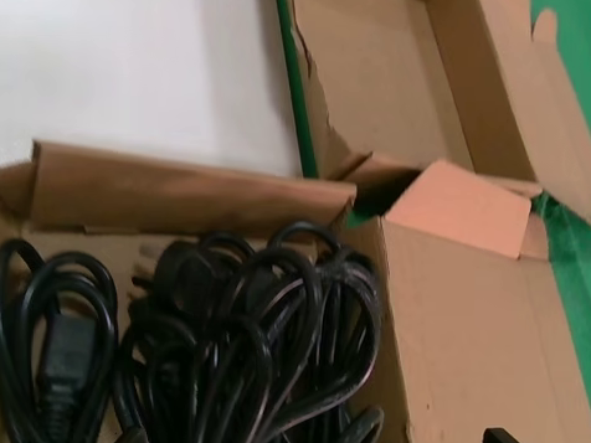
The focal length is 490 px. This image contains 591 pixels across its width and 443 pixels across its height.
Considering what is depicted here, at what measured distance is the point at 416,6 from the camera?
49.3 centimetres

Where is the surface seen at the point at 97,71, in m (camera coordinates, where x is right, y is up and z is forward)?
(-0.124, 0.094, 0.301)

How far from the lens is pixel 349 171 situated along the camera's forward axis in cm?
31.1

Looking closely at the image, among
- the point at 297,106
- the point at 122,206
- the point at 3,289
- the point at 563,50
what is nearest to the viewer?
the point at 3,289

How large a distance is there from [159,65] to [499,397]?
0.326 m

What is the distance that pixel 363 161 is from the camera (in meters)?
0.304

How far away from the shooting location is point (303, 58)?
328 millimetres

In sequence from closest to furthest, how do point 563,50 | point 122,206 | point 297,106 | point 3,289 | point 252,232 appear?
point 3,289 < point 122,206 < point 252,232 < point 297,106 < point 563,50

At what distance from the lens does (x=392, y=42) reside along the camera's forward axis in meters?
0.451

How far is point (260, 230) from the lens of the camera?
0.977 feet

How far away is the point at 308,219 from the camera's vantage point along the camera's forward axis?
0.297 m

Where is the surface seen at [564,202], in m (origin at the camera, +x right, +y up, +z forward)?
(0.225, 0.015, 0.414)

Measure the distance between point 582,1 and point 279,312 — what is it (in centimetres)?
74.6

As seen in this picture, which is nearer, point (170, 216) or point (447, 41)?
point (170, 216)

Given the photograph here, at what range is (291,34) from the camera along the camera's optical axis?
1.155 feet

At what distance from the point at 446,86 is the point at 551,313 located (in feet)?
0.740

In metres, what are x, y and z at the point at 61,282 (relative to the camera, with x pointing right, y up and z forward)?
(-0.110, -0.028, 0.222)

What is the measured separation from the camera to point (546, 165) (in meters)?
0.445

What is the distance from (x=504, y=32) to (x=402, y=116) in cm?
16.9

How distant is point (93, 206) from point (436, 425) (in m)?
0.224

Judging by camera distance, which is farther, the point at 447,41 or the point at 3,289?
the point at 447,41
